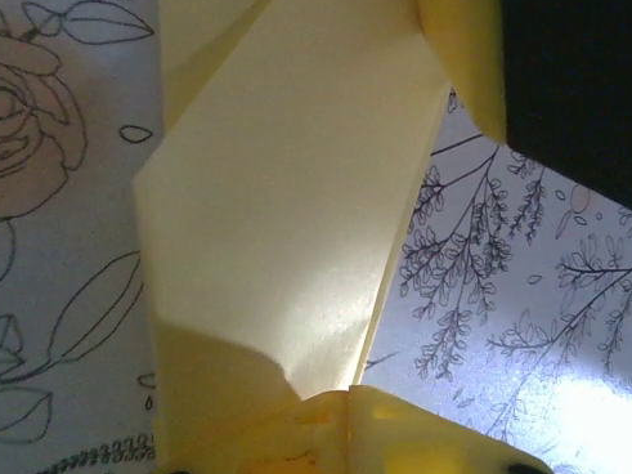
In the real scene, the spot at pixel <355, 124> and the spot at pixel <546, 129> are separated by 3.5 centimeters, point to point.
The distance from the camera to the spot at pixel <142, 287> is 8.2 centimeters.
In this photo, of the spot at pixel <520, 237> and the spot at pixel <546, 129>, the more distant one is the spot at pixel <520, 237>.
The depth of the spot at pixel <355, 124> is 9.0 centimeters.
